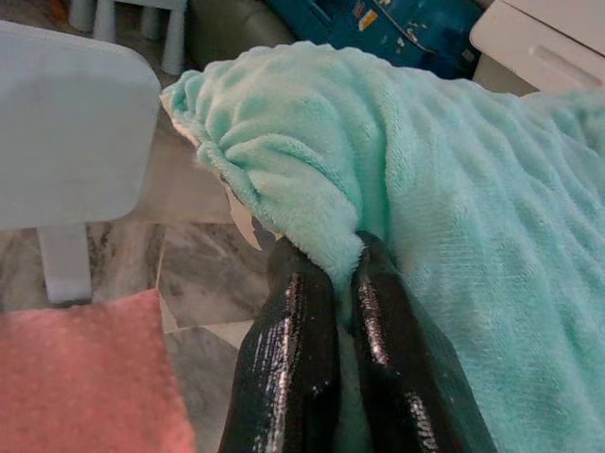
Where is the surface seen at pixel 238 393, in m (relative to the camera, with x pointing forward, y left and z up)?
(0.060, 0.011, -0.027)

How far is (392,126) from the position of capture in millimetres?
114

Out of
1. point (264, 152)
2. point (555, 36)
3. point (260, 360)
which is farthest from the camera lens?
point (555, 36)

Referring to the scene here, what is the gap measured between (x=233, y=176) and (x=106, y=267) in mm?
879

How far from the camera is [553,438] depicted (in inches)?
3.32

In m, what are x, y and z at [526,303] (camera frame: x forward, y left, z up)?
(0.097, -0.056, -0.020)

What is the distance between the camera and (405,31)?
2.300ft

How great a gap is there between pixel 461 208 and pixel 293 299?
58 mm

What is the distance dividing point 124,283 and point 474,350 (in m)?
0.893

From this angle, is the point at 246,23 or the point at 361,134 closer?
the point at 361,134

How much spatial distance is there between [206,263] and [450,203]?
0.914 metres

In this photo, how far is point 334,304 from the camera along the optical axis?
0.074 metres

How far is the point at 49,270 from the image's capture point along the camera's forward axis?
0.421m

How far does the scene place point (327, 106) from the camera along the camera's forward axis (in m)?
0.111

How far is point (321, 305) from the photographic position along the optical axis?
70mm

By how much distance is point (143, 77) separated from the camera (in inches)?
13.00

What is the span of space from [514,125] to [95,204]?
383 millimetres

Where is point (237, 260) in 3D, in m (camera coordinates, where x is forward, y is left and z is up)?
(1.006, 0.181, -0.094)

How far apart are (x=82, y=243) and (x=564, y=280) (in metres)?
0.452

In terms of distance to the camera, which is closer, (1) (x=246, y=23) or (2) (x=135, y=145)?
(2) (x=135, y=145)

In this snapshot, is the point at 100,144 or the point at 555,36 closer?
the point at 100,144

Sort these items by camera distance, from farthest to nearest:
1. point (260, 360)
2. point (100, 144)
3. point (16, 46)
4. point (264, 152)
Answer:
point (100, 144)
point (16, 46)
point (264, 152)
point (260, 360)

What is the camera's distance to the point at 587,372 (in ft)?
0.315
